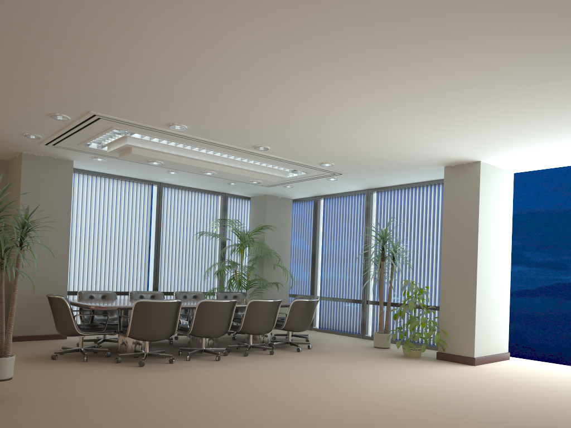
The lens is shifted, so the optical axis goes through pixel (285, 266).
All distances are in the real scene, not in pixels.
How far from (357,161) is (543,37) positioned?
4.13 m

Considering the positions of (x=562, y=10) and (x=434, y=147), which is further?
(x=434, y=147)

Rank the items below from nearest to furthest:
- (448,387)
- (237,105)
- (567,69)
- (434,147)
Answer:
1. (567,69)
2. (237,105)
3. (448,387)
4. (434,147)

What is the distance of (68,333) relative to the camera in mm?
6404

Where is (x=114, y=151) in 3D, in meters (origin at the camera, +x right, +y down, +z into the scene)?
(-2.50, -1.68, 7.18)

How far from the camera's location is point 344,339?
9706mm

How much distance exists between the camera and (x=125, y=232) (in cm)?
981

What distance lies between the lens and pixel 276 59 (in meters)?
4.14

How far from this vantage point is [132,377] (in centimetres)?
559

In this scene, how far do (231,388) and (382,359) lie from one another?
3.03 m

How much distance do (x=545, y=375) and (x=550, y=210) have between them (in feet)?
88.9

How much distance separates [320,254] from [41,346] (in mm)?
6026

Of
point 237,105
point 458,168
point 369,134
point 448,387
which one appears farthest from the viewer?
point 458,168

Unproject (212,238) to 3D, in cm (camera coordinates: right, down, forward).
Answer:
(-154, -59, 1032)

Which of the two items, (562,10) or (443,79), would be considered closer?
(562,10)

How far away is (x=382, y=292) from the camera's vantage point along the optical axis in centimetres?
867

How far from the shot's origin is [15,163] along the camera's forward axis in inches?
323

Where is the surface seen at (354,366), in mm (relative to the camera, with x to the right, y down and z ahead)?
(951, 1391, 6790)

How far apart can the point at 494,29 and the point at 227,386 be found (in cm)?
410

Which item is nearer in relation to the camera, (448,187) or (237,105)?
(237,105)

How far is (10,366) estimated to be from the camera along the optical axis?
4410 millimetres

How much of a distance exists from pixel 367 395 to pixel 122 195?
22.1 ft

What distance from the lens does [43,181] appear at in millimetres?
8092
